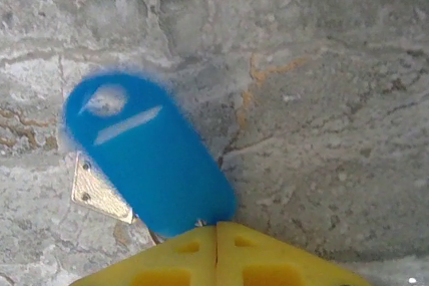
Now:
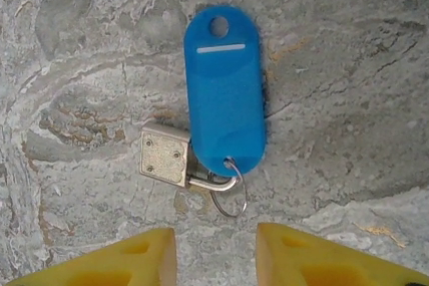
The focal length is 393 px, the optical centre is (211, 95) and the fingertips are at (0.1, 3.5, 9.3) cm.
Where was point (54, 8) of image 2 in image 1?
out of view
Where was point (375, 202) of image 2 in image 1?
[360, 265]
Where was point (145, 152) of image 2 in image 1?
[81, 176]
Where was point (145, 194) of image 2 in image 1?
[79, 217]
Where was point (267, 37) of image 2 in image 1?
[251, 50]
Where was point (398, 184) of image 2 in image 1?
[391, 249]
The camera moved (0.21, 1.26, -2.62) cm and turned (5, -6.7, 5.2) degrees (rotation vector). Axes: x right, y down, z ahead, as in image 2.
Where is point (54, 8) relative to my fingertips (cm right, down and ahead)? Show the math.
Same point in image 1: out of view, so can't triangulate
Depth by eye ≈ 14.0 cm
Right of the camera = (x − centre x) × depth ÷ focal length = (54 − 211) × 14.0 ÷ 393 = -5.6 cm
Down from the camera = (y − centre y) × depth ÷ focal length = (8 − 95) × 14.0 ÷ 393 = -3.1 cm
Offset = (right, down, depth) − fingertips = (-5.6, -3.1, 14.0) − (0.1, 3.5, 9.3) = (-5.7, -6.6, 4.7) cm
Between the fingers? no
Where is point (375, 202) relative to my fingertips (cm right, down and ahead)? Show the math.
Same point in image 1: (360, 265)
Lens distortion: small
Corrected for the turn = (360, 265) rotated by (-5, 6.7, -5.2) degrees = (442, 301)
Parallax in y = 301 − 202 = 99 px
Pixels from centre = 301 − 95 = 206 px
Depth = (focal length × move down − pixels from centre × move ahead) ÷ parallax = (393 × 1.26 − 206 × (-2.62)) ÷ 99 = (495.18 − (-539.72)) ÷ 99 = 1034.9 ÷ 99 = 10.5 cm
Right of the camera = (x − centre x) × depth ÷ focal length = (375 − 211) × 10.5 ÷ 393 = 4.4 cm
Down from the camera = (y − centre y) × depth ÷ focal length = (202 − 95) × 10.5 ÷ 393 = 2.9 cm
Offset = (right, down, depth) − fingertips = (4.4, 2.9, 10.5) − (0.1, 3.5, 9.3) = (4.3, -0.6, 1.2) cm
Between the fingers? maybe
